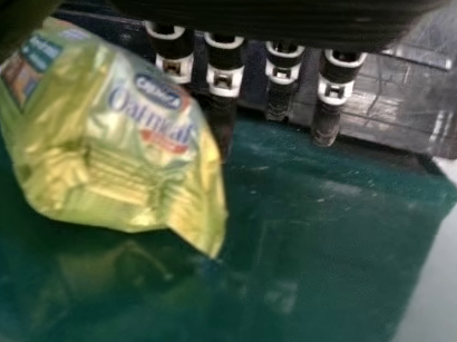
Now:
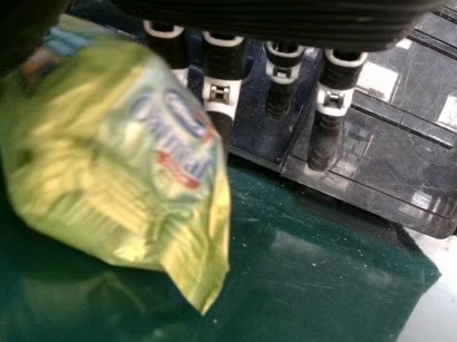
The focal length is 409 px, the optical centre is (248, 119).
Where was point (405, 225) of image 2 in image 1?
[415, 151]
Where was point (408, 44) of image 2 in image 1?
out of view
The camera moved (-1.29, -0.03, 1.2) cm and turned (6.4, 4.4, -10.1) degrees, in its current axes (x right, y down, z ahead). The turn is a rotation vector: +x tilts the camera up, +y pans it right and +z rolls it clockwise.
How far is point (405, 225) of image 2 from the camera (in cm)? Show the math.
In image 1: (415, 151)
Lens distortion: too large to triangulate
Depth by eye ≈ 19.5 cm
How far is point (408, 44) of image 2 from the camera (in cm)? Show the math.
In image 1: out of view, so can't triangulate
Depth by eye ≈ 18.8 cm
